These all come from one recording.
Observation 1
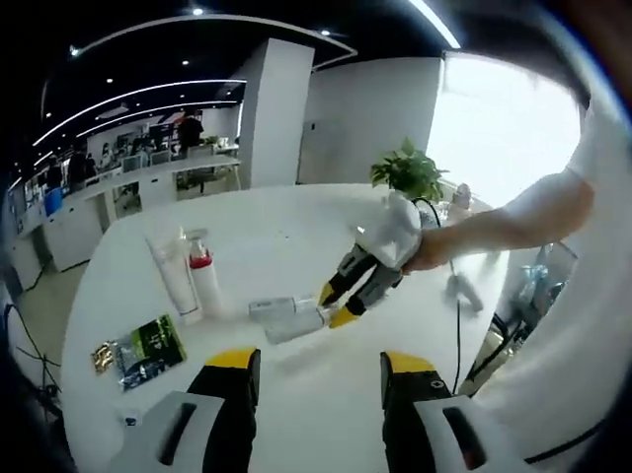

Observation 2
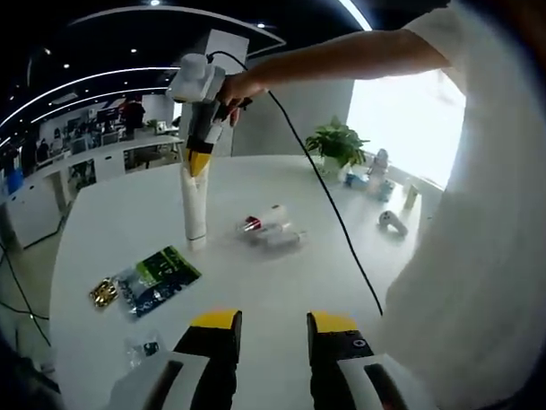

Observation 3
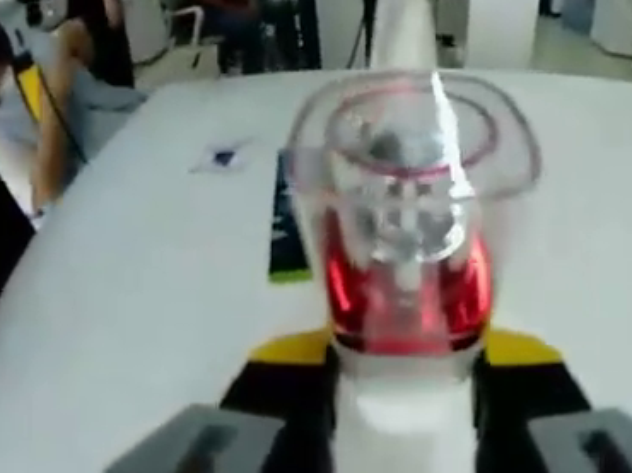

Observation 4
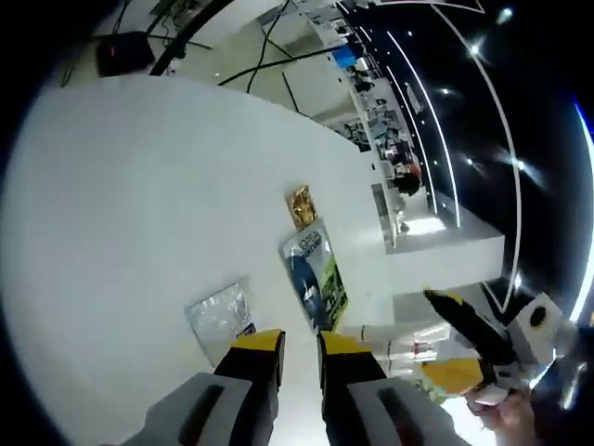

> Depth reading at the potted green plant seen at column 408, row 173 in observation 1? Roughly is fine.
84 cm.
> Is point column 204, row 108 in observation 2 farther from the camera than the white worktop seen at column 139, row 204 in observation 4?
Yes.
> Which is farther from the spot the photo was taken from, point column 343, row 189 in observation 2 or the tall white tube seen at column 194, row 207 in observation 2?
Point column 343, row 189 in observation 2.
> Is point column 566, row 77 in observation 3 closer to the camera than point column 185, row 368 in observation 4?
No.
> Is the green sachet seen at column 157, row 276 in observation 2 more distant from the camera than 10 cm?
Yes.
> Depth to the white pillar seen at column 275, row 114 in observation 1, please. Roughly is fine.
219 cm.
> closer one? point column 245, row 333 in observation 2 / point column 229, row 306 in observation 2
Point column 245, row 333 in observation 2.
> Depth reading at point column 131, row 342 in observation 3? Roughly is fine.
22 cm.
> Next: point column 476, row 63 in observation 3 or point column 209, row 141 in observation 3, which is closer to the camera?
Point column 209, row 141 in observation 3.
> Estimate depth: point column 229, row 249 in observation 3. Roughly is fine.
27 cm.
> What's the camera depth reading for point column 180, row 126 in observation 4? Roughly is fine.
11 cm.
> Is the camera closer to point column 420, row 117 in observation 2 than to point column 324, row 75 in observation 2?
No.
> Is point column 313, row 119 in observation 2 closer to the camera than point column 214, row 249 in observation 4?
No.
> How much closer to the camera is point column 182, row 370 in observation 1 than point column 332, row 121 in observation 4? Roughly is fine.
251 cm.
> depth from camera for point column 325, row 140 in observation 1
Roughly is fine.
296 cm.
